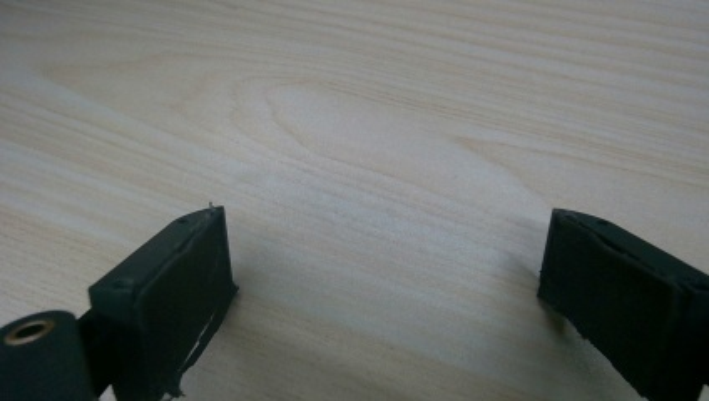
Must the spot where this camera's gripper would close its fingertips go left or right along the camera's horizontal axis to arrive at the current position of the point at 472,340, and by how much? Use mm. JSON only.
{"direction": "right", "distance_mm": 21}

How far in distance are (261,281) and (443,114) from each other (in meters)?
0.08

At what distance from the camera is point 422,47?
144mm

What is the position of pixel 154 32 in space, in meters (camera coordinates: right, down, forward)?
(-0.082, -0.070, 0.148)

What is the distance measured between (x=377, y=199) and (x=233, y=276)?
47 millimetres

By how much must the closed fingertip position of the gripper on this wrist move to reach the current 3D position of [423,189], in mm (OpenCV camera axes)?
(13, -12, 1)

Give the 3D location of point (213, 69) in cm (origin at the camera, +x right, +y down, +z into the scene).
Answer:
(-5.4, -5.1, 13.8)

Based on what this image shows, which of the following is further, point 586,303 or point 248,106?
point 248,106

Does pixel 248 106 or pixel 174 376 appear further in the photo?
pixel 248 106

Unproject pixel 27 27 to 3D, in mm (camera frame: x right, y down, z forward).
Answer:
(-135, -72, 150)

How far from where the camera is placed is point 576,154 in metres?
0.12

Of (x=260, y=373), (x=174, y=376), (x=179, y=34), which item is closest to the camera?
(x=174, y=376)

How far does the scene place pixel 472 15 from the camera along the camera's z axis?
0.15m

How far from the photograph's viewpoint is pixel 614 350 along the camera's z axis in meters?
0.07

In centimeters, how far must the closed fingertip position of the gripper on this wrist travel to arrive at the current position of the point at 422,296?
2.5

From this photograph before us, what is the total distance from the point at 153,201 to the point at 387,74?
0.09 m

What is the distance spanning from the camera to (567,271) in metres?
0.08

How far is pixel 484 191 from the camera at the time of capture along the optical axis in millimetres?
113

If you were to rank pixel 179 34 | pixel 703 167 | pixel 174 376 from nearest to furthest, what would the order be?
pixel 174 376 < pixel 703 167 < pixel 179 34

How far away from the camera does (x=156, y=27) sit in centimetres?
15.0

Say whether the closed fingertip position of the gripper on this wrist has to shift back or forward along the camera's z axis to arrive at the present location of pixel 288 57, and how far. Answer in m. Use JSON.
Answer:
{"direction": "forward", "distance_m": 0.029}

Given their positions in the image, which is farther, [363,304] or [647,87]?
[647,87]

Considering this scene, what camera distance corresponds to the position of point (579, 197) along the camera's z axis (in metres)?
0.11

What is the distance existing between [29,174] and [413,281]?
4.96 inches

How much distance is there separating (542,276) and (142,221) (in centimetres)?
11.4

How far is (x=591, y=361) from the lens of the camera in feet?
0.29

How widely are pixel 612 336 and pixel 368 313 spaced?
5.3 centimetres
